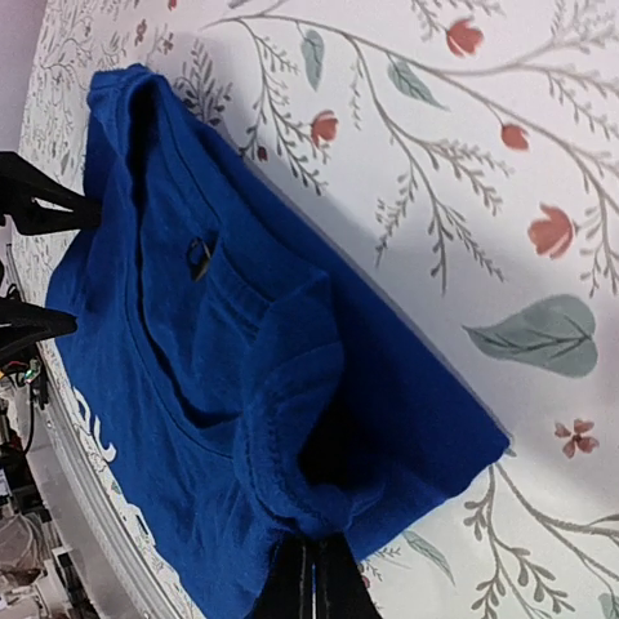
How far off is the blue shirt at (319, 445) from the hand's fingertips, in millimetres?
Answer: 34
